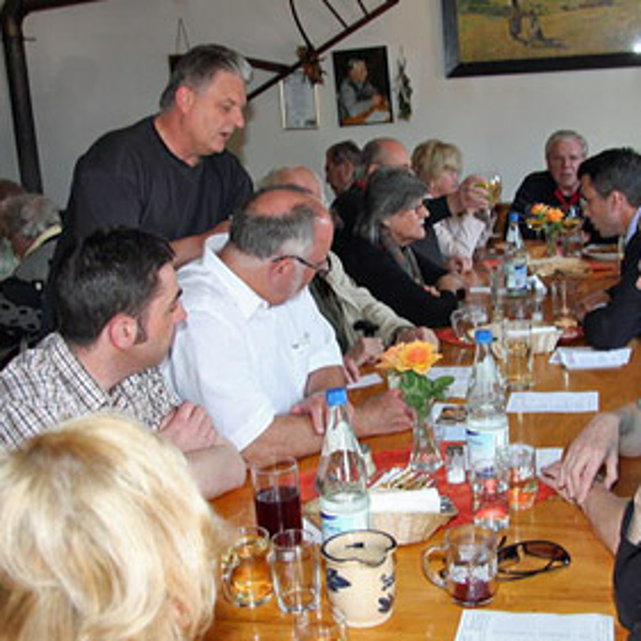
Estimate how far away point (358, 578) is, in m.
1.452
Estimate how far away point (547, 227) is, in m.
5.199
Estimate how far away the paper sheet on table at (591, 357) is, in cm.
303.3
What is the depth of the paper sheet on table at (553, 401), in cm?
256.8
